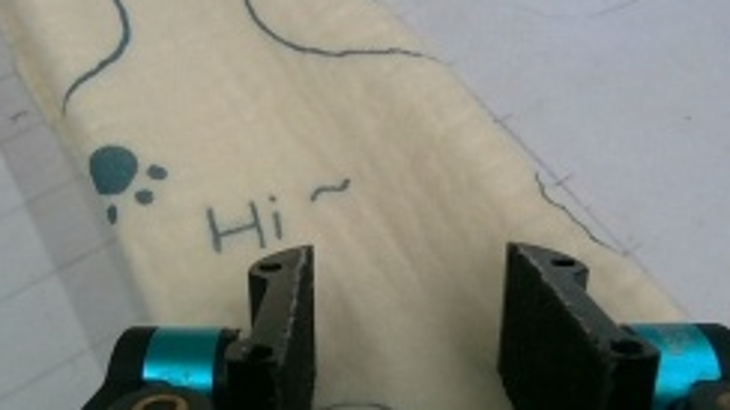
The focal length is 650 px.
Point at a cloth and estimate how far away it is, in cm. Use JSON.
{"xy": [267, 124], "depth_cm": 11.3}
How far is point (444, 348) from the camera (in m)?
0.094
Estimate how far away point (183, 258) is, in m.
0.102
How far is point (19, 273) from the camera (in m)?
0.130
